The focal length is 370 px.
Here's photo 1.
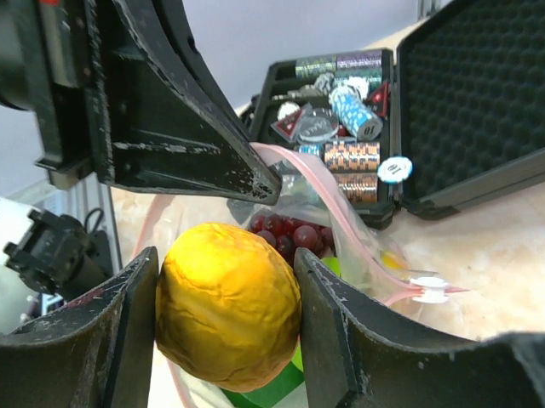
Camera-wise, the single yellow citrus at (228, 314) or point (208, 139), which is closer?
The single yellow citrus at (228, 314).
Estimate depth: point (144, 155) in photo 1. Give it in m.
0.173 m.
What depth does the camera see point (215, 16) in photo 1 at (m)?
0.633 m.
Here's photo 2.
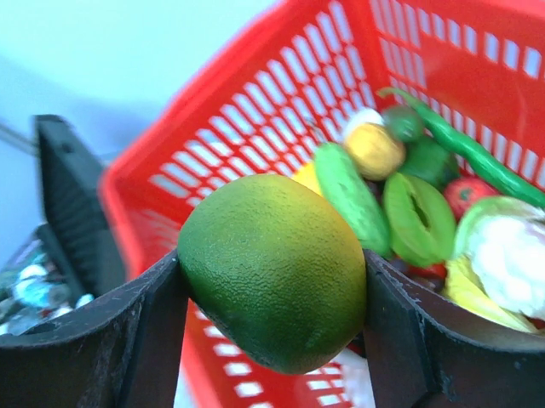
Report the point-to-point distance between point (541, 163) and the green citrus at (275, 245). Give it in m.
0.300 m.
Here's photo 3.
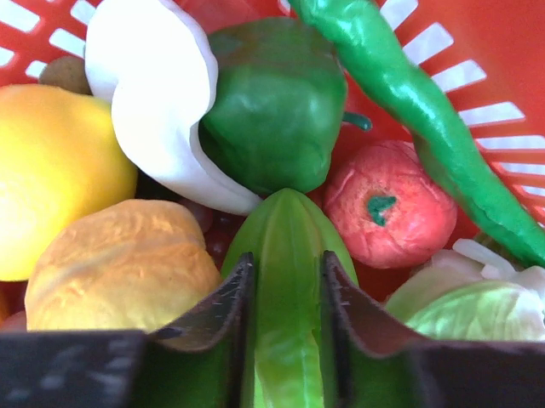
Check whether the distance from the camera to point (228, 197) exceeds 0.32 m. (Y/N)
N.
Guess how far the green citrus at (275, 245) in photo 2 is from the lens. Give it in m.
0.109 m.
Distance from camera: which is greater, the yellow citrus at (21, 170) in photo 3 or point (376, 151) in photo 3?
Point (376, 151) in photo 3.
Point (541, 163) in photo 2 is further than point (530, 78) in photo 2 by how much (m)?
0.049 m.
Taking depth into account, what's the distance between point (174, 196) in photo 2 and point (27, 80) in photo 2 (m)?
0.491 m.
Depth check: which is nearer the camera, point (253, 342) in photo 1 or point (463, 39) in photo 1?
Point (253, 342) in photo 1.
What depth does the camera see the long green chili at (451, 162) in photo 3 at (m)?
0.134 m.
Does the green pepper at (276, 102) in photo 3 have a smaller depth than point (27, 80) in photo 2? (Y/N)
Y.
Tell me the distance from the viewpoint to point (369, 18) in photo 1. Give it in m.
0.759 m.
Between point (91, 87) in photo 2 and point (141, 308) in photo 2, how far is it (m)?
0.675 m.
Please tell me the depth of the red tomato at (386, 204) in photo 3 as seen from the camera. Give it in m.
0.152 m.
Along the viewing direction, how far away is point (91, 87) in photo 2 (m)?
0.657 m.
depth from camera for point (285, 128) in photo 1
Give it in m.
0.557 m.
